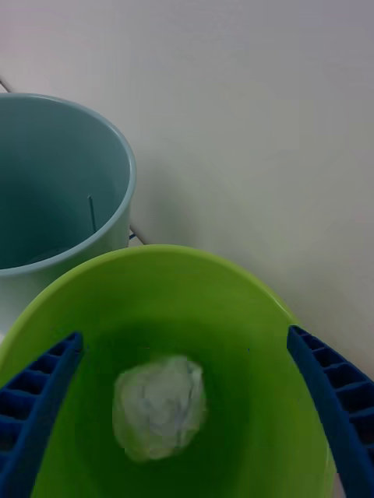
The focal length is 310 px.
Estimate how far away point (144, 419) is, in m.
0.257
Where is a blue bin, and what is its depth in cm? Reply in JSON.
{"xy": [55, 194], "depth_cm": 33.8}
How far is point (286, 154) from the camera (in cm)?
21.2
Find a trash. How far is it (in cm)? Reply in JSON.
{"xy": [159, 405], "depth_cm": 26.3}
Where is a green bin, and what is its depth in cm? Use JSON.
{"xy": [257, 311], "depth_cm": 20.0}
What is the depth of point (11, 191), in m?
0.315
